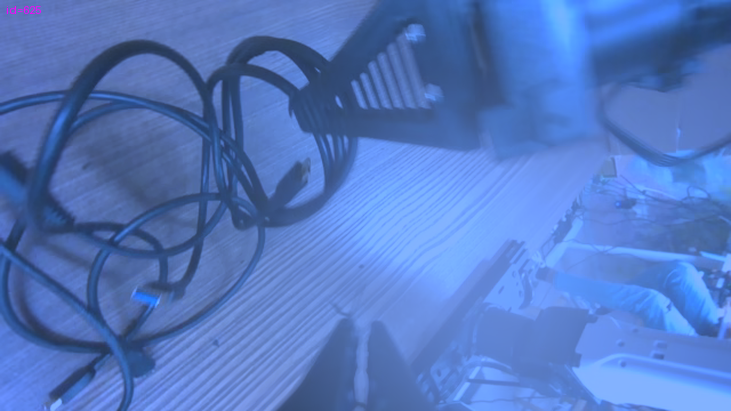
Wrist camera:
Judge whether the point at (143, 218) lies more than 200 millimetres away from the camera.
yes
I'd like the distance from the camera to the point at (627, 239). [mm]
Depth: 2205 millimetres.
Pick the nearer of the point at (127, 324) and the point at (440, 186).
Pretty sure it's the point at (127, 324).
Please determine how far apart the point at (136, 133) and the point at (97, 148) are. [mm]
Somewhere around 26 millimetres.
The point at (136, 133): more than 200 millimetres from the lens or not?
yes
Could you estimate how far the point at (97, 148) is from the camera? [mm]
I'd estimate 243 millimetres.
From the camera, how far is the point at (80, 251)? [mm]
It's about 241 millimetres away.
